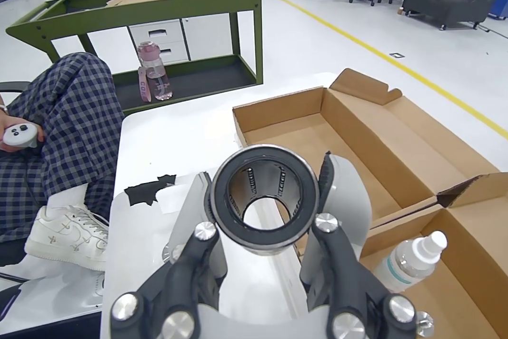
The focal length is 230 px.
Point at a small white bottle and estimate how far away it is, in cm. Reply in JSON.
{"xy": [410, 259], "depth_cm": 21.4}
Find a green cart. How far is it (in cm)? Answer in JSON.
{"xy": [166, 8], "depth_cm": 64.8}
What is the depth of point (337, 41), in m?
2.458
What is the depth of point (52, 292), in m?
0.526
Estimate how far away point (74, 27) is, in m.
0.599
